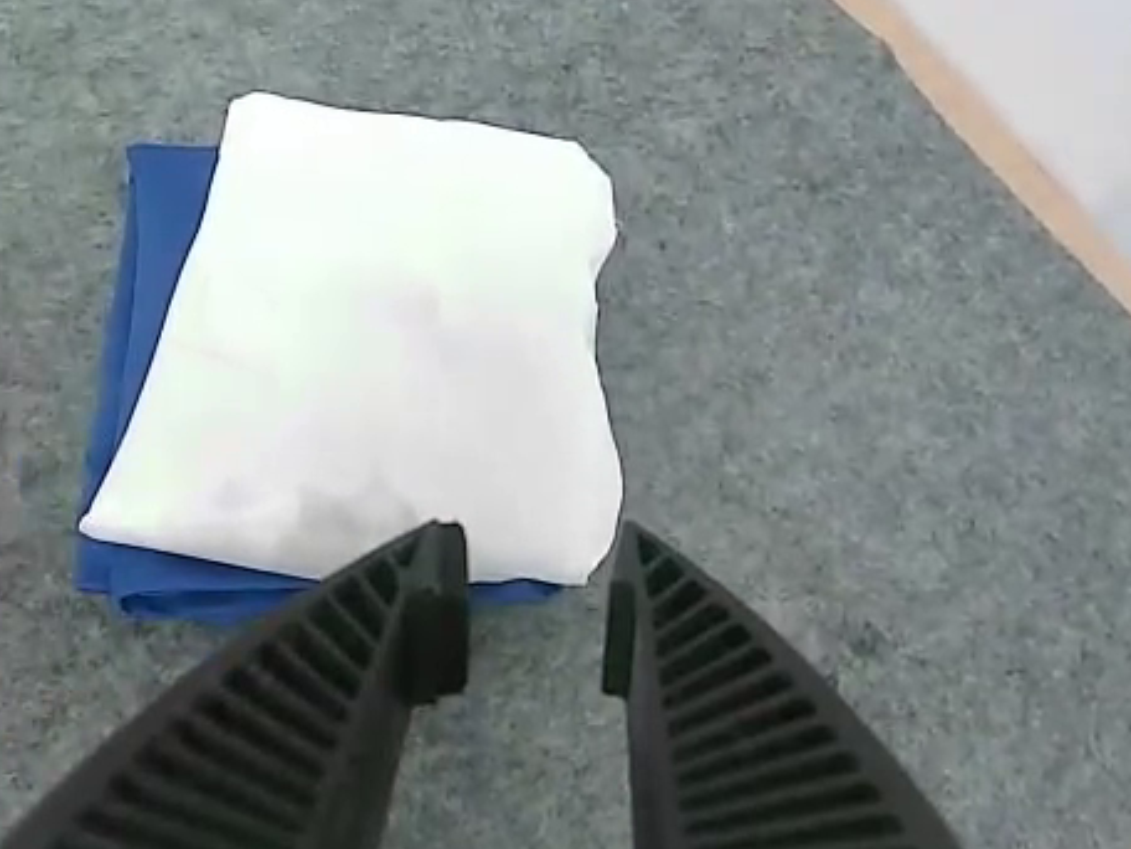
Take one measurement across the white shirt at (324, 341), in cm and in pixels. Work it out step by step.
Real span ~ 11.9 cm
Opposite edges: (166, 319), (598, 379)
Apparent span = sqrt((598 - 166)**2 + (379 - 319)**2) = 436 px
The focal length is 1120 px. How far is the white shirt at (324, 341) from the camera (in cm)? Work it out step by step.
Distance = focal length * real span / apparent span = 1120 * 11.9 / 436 = 30.6 cm
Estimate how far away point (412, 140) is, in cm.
32.9
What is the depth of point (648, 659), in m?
0.105
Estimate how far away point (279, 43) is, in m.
0.376
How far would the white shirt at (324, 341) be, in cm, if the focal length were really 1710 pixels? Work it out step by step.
Distance = focal length * real span / apparent span = 1710 * 11.9 / 436 = 46.7 cm
